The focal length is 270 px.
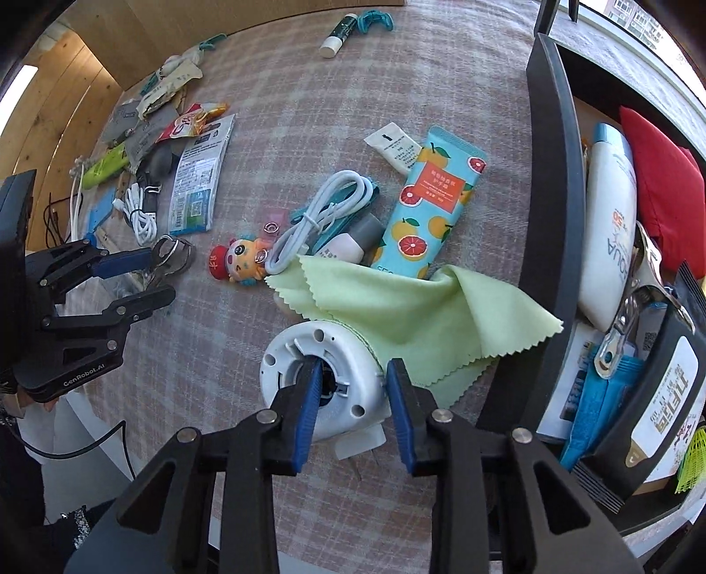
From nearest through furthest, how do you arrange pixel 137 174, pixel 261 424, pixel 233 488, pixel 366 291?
pixel 233 488
pixel 261 424
pixel 366 291
pixel 137 174

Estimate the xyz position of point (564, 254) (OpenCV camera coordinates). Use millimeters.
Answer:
(87, -17, 87)

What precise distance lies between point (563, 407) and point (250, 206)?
0.740ft

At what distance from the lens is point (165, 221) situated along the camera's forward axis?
19.1 cm

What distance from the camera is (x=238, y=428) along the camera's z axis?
0.068 metres

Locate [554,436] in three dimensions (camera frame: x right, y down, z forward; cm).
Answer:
(10.5, 7.4, 9.8)

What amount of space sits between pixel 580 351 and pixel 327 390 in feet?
0.416

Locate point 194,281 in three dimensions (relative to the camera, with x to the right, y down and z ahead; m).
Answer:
(-0.119, -0.009, 0.178)

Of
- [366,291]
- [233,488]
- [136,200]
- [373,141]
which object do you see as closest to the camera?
[233,488]

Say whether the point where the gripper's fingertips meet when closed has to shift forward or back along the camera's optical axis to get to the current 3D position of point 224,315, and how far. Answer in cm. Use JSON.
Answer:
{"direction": "forward", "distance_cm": 4.1}

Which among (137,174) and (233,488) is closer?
(233,488)

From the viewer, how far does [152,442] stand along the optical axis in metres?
0.187

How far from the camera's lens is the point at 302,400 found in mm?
85

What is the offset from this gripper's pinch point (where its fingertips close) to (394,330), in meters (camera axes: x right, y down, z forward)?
(0.019, -0.019, 0.004)

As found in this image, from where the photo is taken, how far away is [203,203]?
173 mm

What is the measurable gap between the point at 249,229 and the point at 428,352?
136 millimetres

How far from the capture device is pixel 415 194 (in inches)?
5.00

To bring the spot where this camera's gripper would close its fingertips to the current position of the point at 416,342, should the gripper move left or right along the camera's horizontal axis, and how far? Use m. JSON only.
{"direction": "right", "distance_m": 0.032}

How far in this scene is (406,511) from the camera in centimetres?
13.7

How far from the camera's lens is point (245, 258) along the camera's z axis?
14.8 centimetres

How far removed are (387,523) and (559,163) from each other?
242 millimetres

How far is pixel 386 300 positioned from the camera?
122 mm

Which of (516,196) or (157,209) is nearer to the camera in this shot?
(516,196)

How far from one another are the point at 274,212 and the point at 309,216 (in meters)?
0.041

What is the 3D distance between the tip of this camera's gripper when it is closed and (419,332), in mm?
39

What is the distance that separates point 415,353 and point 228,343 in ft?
0.397

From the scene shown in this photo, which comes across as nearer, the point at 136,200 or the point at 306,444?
the point at 306,444
